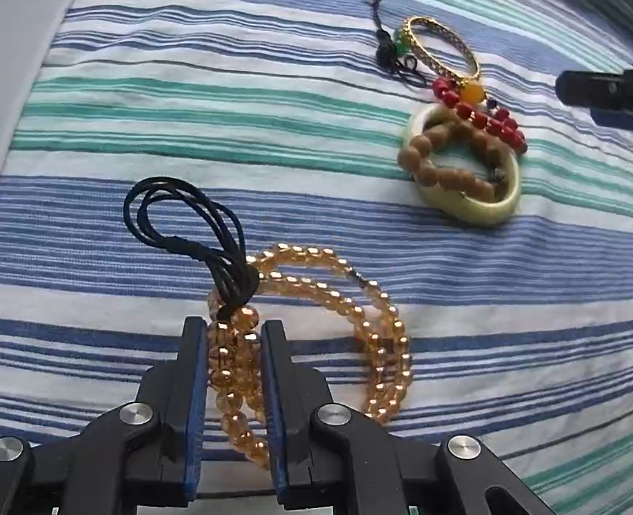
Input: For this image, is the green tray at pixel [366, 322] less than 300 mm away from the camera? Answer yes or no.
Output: I can't see the green tray here.
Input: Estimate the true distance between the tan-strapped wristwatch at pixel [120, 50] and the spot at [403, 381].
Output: I don't see the tan-strapped wristwatch anywhere in the frame.
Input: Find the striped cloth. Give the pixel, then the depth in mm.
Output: [234, 127], 193 mm
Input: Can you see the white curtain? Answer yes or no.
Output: no
